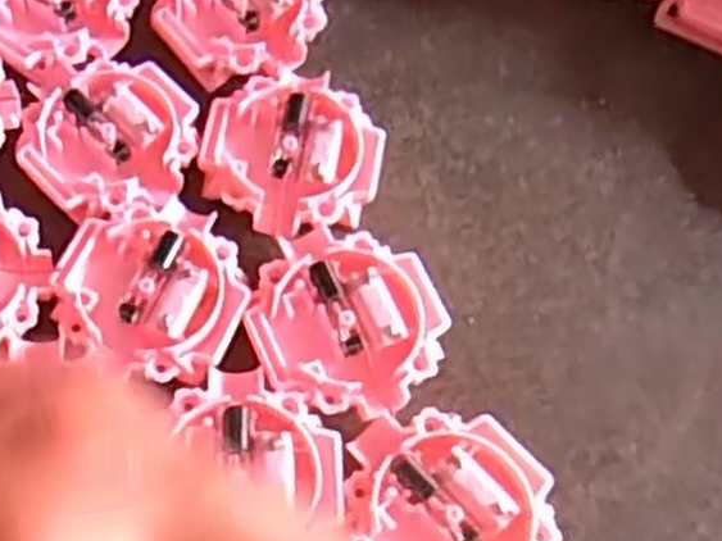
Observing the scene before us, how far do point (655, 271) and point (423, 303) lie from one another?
0.078 m

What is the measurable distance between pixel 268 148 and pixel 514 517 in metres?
0.126

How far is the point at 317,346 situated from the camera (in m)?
0.279

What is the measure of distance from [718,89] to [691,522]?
0.476ft

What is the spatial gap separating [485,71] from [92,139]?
133mm

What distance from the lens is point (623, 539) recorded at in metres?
0.283

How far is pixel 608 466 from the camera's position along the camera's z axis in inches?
11.49

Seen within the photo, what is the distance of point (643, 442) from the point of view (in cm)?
29.6

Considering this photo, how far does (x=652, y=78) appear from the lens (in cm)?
35.7

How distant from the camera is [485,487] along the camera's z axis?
26.6cm

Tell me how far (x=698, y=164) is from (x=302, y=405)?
15.4cm

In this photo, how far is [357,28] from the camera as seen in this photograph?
1.140 feet

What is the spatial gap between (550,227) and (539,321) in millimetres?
32

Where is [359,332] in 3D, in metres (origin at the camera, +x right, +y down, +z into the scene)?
(-0.001, 0.017, 0.280)

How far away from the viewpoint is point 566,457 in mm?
291

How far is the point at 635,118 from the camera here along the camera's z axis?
347 millimetres

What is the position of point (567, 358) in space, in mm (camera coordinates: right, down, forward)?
(57, 25, 302)

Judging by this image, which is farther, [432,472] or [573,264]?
[573,264]

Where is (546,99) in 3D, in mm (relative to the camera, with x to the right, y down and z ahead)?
(58, -55, 344)

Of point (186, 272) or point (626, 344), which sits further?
point (626, 344)

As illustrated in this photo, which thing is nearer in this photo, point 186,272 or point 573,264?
point 186,272
